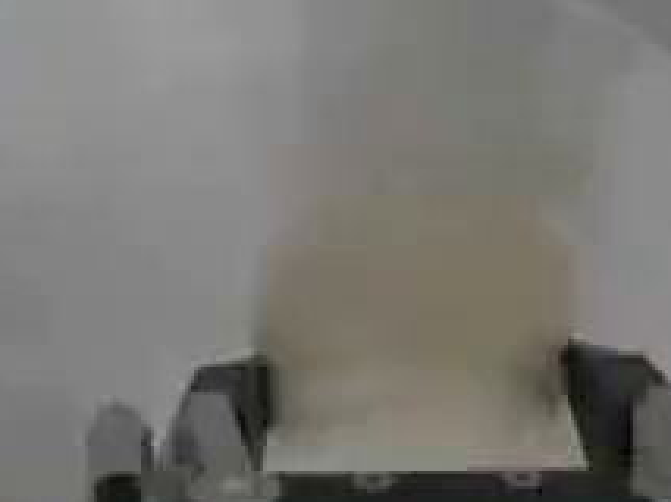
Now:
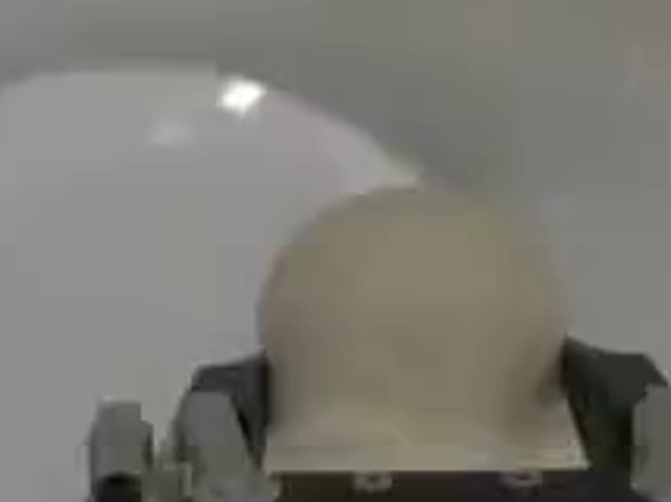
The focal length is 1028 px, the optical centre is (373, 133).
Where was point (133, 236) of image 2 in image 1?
[283, 201]
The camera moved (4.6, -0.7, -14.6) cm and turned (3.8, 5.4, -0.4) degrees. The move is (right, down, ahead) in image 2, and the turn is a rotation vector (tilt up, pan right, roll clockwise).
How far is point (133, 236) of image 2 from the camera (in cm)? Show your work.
Match in image 1: (283, 201)
Lens distortion: small
Without the rotation = (283, 201) rotated by (-3.8, -5.4, 0.4) degrees = (183, 270)
Shift in x = 183 - 133 = 50 px
Pixels from centre = 183 - 373 = -190 px
Depth = (focal length * move right - pixels from centre * move ahead) / shift = (1028 * 4.6 - (-190) * (-14.6)) / 50 = (4728.8 - 2774) / 50 = 1954.8 / 50 = 39.1 cm
